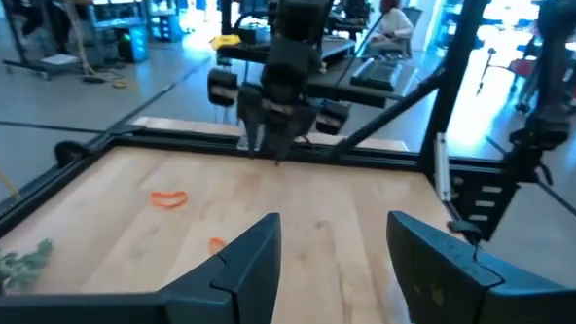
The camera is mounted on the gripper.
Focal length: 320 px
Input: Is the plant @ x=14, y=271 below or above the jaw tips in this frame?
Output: below
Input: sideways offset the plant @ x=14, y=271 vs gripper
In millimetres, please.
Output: 341 mm to the left
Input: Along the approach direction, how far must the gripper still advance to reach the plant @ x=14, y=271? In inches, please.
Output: 7.7 in
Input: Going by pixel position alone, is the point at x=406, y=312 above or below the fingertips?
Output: below
